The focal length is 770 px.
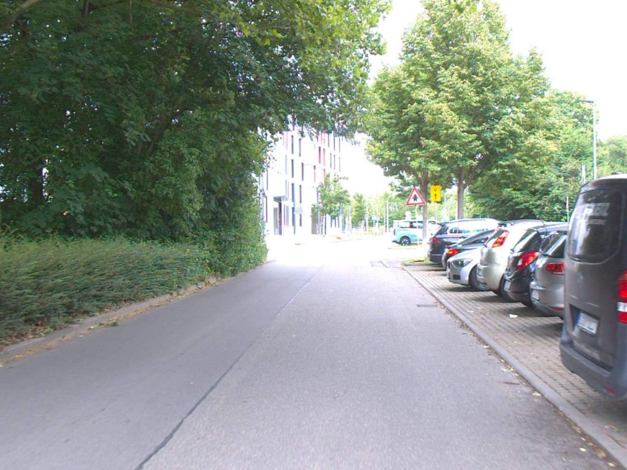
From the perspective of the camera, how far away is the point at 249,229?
76.7ft

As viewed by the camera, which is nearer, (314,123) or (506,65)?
(314,123)

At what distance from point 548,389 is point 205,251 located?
12.8 m

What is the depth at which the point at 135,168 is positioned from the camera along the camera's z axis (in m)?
17.5

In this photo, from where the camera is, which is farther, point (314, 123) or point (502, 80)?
point (502, 80)

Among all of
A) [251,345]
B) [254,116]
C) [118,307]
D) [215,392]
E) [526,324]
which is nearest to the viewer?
[215,392]

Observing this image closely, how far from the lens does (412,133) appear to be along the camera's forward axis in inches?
1189

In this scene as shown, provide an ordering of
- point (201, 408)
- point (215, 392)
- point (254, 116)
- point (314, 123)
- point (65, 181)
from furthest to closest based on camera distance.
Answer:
point (314, 123), point (254, 116), point (65, 181), point (215, 392), point (201, 408)

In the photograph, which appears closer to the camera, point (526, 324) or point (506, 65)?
point (526, 324)

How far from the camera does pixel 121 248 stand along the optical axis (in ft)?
45.1

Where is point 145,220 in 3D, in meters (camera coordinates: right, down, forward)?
(-3.97, -0.32, 18.48)

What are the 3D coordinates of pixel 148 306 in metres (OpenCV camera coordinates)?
(-3.04, 1.27, 14.42)

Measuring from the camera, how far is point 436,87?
31.4 metres

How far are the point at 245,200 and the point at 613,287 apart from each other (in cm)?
1836

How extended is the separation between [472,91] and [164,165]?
1553 centimetres

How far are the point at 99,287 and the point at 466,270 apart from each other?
8.74m

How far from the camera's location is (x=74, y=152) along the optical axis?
1523cm

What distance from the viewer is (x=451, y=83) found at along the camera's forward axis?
28.3 metres

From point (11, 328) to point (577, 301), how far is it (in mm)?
6608

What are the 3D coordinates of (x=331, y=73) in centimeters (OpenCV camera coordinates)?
(42, -367, 1823)

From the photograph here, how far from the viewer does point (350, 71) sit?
18.5 meters

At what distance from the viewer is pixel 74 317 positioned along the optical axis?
11485 millimetres

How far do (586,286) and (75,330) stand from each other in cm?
727
